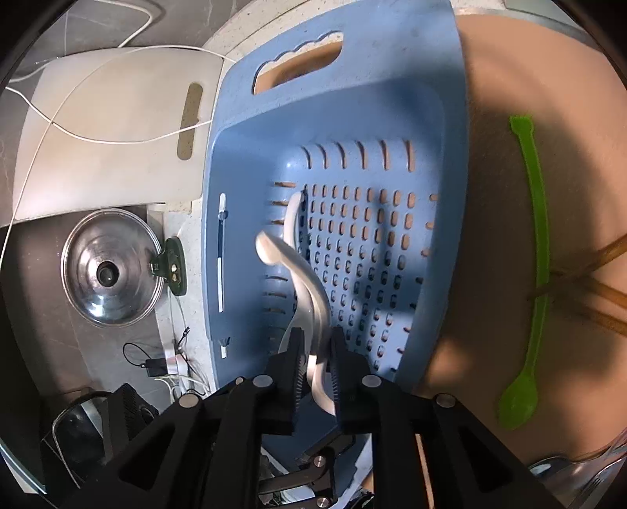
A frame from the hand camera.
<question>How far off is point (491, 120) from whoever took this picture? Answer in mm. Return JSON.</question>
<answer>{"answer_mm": 81}</answer>
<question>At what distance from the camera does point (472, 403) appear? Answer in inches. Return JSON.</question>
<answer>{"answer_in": 4.2}</answer>
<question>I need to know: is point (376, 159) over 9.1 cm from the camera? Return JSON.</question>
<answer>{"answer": true}</answer>
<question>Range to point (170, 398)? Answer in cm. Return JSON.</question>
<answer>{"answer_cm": 63.4}</answer>
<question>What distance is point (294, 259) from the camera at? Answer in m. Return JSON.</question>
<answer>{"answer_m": 0.109}</answer>
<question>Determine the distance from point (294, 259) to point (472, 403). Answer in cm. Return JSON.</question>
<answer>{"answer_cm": 13.4}</answer>
